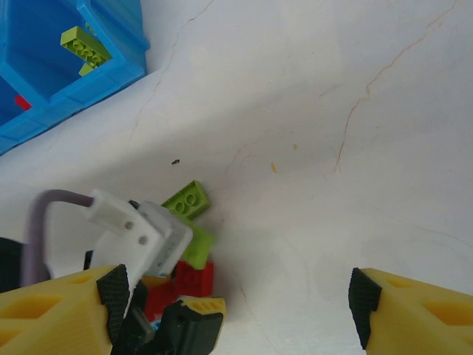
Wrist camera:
Drag the blue tray at (x=38, y=69) horizontally toward the nearest side edge of the frame. Which of its sides is at the front, right or left?
Left

To back away from the blue tray at (x=38, y=69), should the gripper move toward the left or right side of the image?
Right

